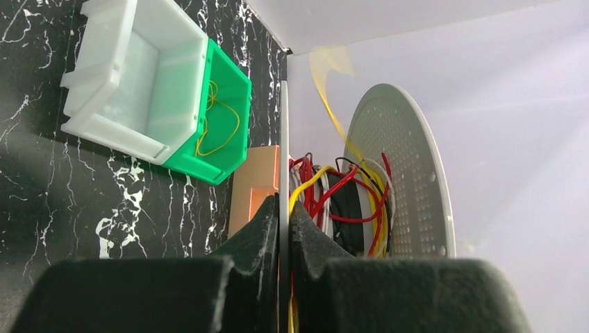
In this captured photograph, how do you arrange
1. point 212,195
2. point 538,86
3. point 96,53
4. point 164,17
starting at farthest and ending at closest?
point 538,86, point 212,195, point 164,17, point 96,53

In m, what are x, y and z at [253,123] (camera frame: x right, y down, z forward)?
(-0.081, -0.104, 0.678)

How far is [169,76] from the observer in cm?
40.4

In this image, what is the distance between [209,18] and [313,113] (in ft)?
1.408

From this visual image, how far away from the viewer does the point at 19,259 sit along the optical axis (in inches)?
10.23

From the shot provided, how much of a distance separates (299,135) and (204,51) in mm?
531

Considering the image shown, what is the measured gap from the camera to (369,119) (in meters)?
0.201

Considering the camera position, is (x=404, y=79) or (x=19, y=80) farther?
(x=404, y=79)

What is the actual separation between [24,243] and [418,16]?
896 mm

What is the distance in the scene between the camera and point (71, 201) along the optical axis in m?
0.304

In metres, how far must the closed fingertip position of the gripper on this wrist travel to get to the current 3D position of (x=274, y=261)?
0.066

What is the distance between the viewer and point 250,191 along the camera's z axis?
56.2 cm

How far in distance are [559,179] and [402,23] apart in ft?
1.724

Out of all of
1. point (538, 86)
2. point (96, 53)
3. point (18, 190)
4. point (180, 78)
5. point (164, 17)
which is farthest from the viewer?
point (538, 86)

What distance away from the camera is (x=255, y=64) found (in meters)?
0.709

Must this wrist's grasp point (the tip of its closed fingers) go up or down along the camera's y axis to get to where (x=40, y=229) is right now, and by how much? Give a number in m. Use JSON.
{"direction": "down", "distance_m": 0.039}

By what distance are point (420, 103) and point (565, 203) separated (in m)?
0.382

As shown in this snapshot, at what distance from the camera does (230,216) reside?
56.4cm

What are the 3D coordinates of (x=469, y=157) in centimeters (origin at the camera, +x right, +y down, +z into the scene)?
(43.9, -3.0, 72.3)

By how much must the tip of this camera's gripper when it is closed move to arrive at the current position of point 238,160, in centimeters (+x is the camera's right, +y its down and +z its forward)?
(-7.7, -3.1, 32.4)

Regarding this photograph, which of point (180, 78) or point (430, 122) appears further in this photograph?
point (430, 122)

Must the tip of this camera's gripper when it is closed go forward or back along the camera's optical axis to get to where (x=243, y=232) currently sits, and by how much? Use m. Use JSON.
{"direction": "back", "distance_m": 0.051}

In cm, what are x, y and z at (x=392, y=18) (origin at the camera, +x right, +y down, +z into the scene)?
(27.1, -39.7, 78.3)

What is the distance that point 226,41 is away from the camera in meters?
0.598

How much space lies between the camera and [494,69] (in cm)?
73.5

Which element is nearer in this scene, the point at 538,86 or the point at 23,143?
the point at 23,143

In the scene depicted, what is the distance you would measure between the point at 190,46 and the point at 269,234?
37.7 centimetres
